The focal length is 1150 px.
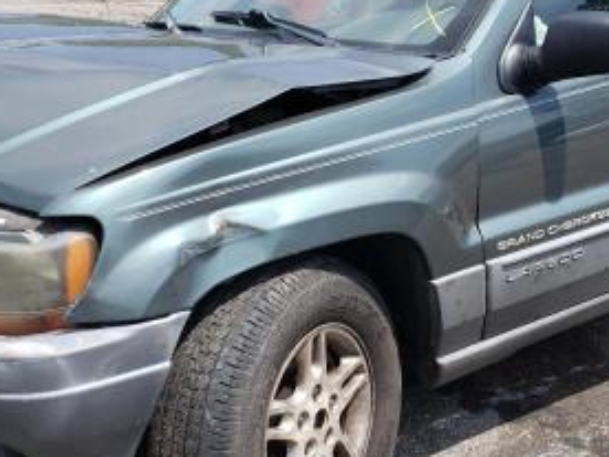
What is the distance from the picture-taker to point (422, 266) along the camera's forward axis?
121 inches

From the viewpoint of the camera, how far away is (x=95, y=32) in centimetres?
357

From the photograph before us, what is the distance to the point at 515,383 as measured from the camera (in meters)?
4.17

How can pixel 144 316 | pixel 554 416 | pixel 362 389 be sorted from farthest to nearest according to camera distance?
pixel 554 416 > pixel 362 389 > pixel 144 316

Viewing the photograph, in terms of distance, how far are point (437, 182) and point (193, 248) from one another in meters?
0.76

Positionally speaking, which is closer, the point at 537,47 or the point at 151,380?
the point at 151,380

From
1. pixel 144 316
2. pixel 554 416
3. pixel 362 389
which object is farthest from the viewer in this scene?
pixel 554 416

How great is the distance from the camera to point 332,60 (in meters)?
3.11

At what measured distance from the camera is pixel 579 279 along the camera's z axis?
3.50 meters

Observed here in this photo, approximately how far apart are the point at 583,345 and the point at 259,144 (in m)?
2.26

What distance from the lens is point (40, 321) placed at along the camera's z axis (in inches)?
100

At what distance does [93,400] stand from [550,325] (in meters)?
1.55

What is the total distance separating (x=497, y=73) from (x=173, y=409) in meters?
1.30

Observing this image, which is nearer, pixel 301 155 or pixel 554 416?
pixel 301 155

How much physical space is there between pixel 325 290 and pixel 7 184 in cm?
78

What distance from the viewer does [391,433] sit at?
10.2 ft

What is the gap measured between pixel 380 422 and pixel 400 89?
0.88m

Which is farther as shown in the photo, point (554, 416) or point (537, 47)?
point (554, 416)

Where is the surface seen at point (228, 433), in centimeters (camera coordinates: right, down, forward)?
(-17, 47, 264)

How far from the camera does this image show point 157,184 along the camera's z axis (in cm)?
257

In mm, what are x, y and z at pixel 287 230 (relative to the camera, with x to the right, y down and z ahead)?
(-38, 5, 2725)

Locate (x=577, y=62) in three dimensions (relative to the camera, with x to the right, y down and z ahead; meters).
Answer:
(0.73, -0.45, 3.07)

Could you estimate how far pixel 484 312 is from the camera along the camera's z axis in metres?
3.24
